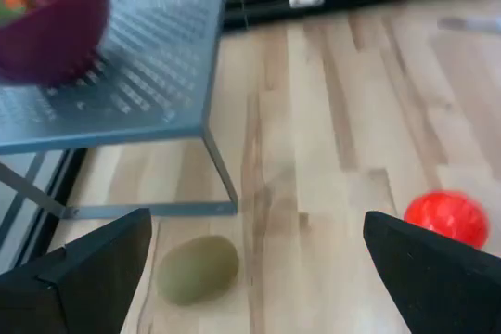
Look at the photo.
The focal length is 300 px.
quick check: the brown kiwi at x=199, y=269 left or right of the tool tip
Confirmed: left.

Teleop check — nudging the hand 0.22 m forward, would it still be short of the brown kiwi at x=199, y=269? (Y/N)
N

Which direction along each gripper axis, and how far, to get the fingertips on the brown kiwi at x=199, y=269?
The gripper should go 0.036 m left, 0.098 m down and 0.098 m forward.

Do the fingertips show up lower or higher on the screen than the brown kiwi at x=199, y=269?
In the frame, the fingertips appear higher than the brown kiwi at x=199, y=269.

